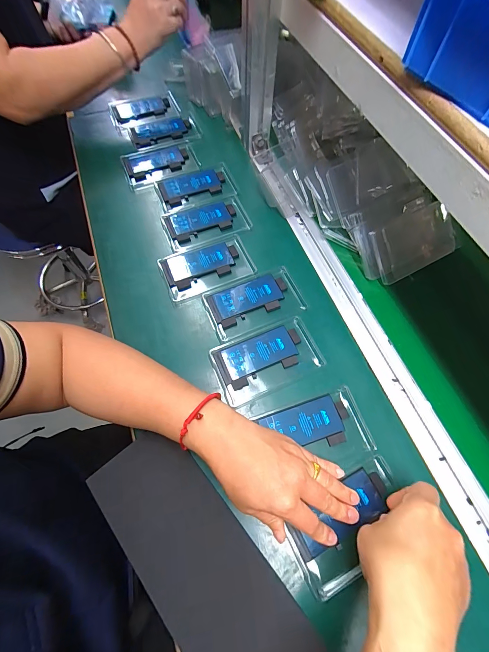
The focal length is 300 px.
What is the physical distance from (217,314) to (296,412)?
0.160 metres

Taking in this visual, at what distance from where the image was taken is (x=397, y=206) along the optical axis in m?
0.428

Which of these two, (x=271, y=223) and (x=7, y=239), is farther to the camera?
(x=7, y=239)

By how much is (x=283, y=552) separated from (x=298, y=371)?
18.6cm

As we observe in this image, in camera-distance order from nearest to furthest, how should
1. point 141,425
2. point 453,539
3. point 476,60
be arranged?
point 476,60
point 453,539
point 141,425

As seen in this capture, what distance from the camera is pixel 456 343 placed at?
444 millimetres

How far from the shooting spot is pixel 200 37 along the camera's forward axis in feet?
1.780

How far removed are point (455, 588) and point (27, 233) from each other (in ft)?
3.183

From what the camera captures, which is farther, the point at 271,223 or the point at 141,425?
the point at 271,223

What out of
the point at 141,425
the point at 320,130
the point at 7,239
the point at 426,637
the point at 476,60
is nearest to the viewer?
the point at 426,637

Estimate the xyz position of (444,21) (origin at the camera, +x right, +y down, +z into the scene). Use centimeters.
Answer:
(14.3, -21.8, 21.2)

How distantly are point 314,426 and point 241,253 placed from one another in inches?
10.25

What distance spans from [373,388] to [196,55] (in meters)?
0.646

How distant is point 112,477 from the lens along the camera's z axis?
1.049 feet

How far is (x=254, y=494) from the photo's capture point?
0.850 ft

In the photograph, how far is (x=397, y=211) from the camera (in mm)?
431

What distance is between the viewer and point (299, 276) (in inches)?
16.86

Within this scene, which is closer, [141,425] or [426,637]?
[426,637]

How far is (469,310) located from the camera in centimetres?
42.3

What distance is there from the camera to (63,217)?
2.281ft

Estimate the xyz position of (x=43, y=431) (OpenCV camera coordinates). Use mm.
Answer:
(-314, 164, 465)

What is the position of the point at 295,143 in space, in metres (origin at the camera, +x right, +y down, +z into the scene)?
(0.086, -0.306, 0.496)

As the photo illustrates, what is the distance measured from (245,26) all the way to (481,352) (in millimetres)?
595
